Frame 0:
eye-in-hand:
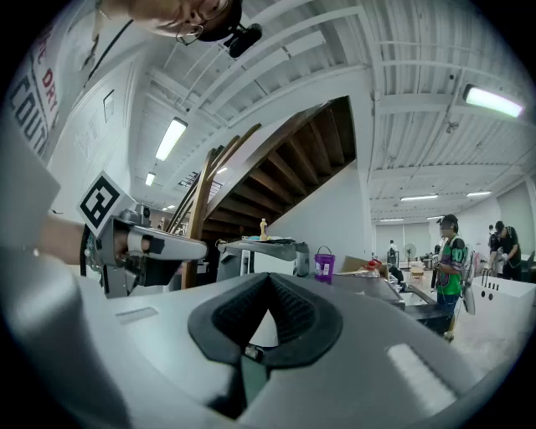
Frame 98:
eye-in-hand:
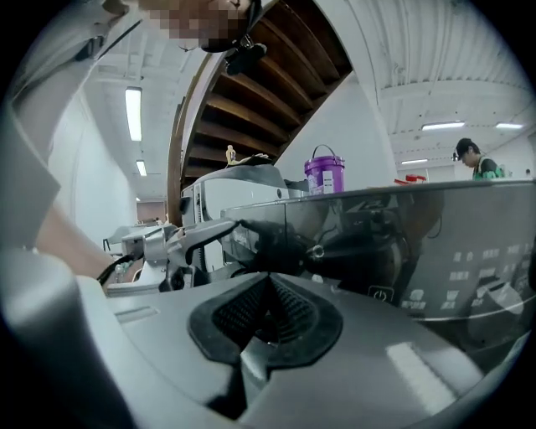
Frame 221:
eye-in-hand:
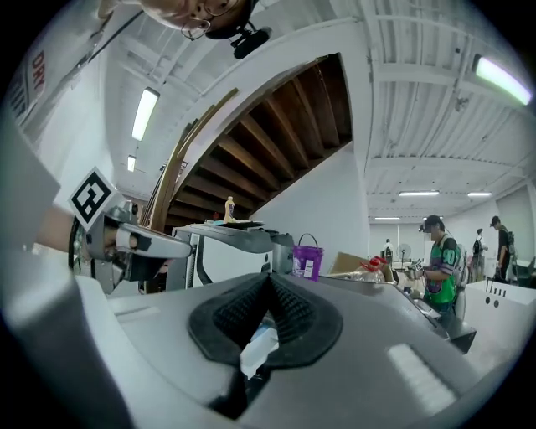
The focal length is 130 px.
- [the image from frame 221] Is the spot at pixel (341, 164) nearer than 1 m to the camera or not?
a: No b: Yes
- a
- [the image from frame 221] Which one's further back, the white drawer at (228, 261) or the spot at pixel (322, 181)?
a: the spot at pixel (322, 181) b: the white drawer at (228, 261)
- a
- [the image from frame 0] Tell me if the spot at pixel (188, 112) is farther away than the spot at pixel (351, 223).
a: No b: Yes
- a
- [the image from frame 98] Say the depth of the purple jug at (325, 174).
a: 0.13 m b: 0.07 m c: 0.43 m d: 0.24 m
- c
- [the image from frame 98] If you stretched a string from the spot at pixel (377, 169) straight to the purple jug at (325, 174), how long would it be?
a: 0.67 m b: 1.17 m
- b
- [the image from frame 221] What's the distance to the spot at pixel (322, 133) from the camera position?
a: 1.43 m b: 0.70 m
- a
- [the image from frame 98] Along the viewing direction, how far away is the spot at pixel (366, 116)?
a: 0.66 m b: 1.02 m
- b
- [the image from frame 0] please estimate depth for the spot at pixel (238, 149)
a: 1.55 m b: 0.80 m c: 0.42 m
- a
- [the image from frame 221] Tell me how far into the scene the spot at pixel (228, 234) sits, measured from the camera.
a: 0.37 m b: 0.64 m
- b
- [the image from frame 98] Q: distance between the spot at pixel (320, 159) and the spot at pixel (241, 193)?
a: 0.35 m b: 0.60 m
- a
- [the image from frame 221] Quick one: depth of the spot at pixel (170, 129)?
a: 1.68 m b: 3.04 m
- a
